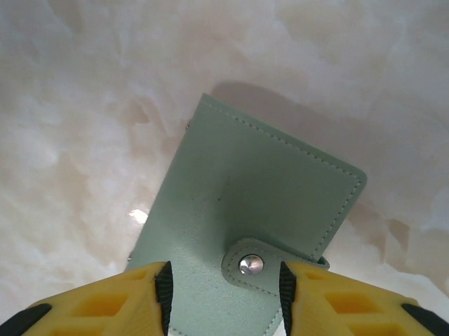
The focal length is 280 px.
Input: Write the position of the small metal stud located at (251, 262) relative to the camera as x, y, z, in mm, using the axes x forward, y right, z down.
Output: (111, 11, 37)
